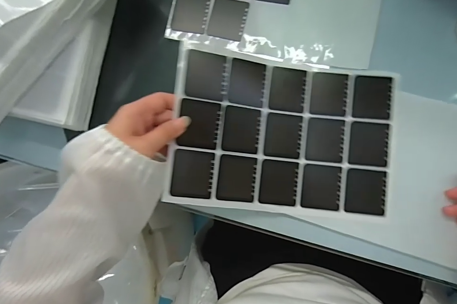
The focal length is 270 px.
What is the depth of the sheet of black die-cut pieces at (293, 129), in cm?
32.5
